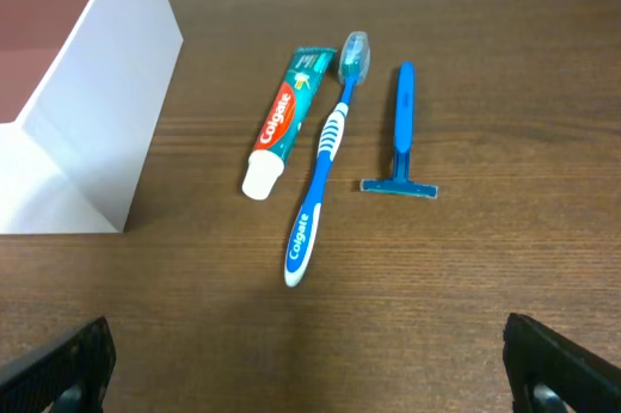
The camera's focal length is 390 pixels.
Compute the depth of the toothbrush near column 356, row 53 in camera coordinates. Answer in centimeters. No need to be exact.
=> 27 centimeters.
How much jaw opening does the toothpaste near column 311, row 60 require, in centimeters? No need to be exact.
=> 2 centimeters.
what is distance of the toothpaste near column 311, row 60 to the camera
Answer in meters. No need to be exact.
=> 0.29 meters.
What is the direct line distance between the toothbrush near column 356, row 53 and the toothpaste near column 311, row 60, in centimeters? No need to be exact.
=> 3 centimeters.
